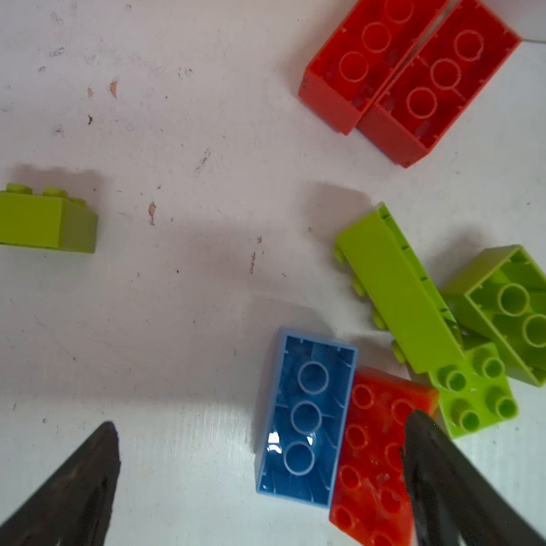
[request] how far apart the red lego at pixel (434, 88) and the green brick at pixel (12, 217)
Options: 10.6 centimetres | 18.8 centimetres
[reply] 18.8 centimetres
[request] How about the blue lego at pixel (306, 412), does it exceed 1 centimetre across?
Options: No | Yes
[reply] Yes
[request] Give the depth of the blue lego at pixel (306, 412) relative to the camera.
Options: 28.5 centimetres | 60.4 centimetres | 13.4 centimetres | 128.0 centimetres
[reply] 13.4 centimetres
